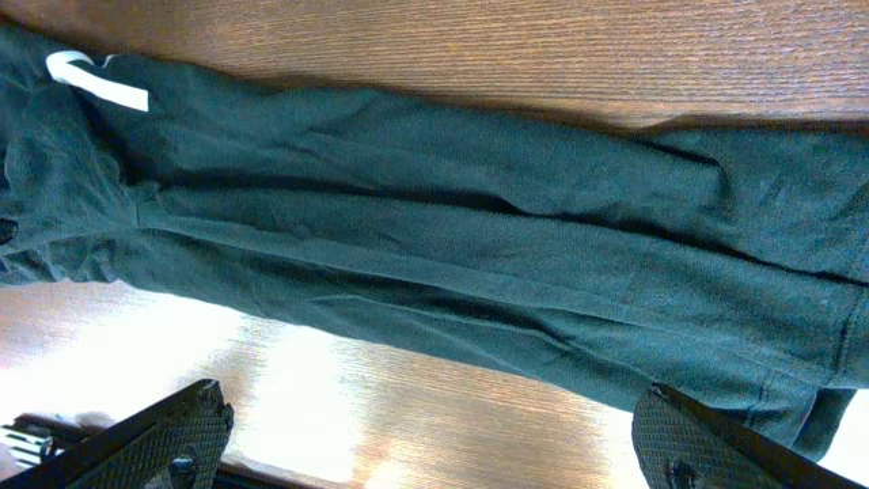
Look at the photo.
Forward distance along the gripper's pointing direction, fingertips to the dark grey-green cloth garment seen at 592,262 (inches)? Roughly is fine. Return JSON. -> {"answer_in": 6}
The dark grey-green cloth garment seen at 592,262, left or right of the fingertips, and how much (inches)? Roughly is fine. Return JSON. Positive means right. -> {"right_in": 4}
